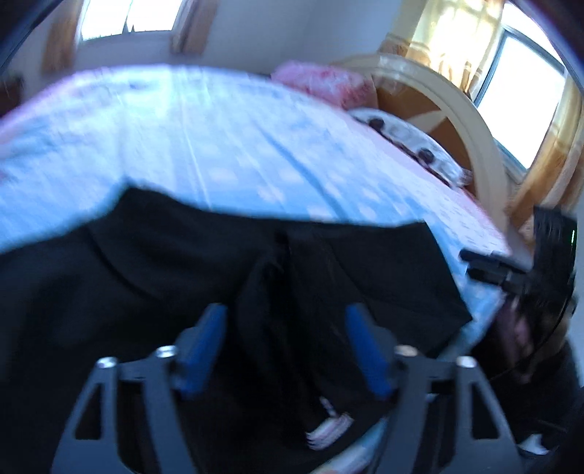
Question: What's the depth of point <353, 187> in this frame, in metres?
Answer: 0.326

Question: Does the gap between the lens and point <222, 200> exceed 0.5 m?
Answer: No

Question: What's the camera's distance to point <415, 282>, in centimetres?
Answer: 21.7

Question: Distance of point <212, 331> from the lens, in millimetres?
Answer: 88

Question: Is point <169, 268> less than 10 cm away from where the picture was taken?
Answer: No

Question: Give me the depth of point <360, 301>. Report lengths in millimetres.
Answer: 178

